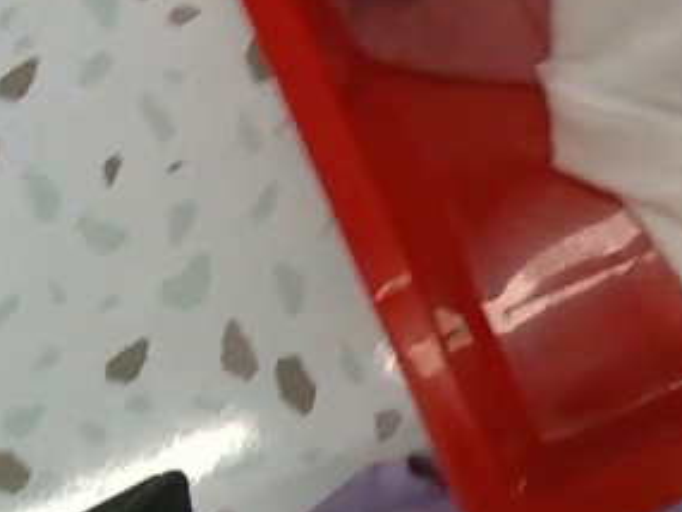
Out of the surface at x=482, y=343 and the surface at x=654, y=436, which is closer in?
The surface at x=654, y=436
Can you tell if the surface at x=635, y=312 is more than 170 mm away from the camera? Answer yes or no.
Yes
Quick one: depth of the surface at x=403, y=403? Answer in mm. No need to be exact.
311 mm
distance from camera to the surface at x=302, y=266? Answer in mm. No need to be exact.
325 mm
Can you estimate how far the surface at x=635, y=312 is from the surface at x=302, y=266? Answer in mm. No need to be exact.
111 mm
